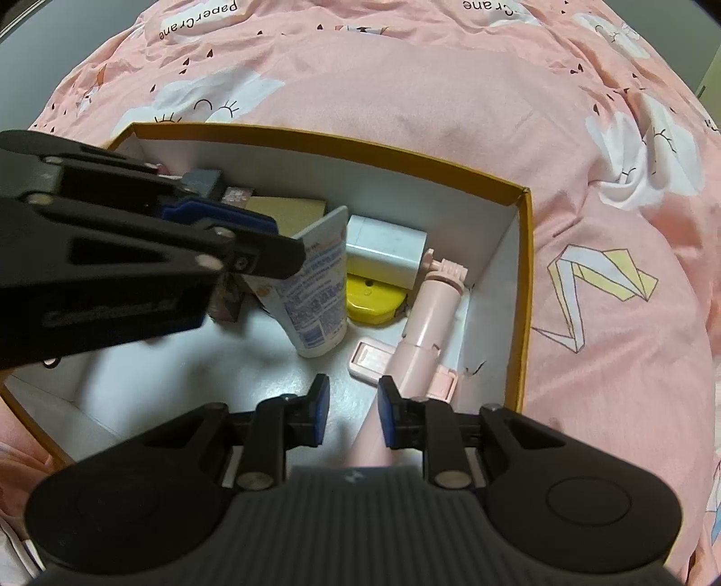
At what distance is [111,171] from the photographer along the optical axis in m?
0.095

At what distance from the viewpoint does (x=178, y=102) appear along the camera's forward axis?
0.336 m

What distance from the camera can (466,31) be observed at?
374mm

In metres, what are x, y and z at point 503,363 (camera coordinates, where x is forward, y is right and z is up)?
(0.147, 0.070, -0.028)

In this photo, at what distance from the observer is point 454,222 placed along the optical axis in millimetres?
211

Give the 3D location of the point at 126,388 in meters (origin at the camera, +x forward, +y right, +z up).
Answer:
(0.229, -0.189, -0.070)

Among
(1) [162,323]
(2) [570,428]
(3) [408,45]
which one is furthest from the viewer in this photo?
(3) [408,45]

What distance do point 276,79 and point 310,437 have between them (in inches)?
15.32

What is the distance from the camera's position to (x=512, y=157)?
0.703ft

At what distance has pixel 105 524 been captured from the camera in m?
0.035

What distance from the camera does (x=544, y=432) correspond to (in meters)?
0.072

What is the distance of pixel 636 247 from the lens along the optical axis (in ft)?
0.567

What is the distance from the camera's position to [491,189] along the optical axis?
17.7 cm

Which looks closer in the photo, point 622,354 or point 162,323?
point 162,323

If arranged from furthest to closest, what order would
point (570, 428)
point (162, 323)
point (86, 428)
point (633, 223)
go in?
point (86, 428) → point (633, 223) → point (570, 428) → point (162, 323)

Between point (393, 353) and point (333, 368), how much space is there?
0.047m

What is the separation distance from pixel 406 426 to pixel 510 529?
0.188ft

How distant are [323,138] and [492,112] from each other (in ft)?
0.467

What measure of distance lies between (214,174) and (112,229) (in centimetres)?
18.5

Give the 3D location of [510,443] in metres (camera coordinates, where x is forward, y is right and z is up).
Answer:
(0.069, 0.037, -0.033)

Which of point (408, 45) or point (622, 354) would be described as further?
point (408, 45)

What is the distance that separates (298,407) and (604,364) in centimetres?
17.4
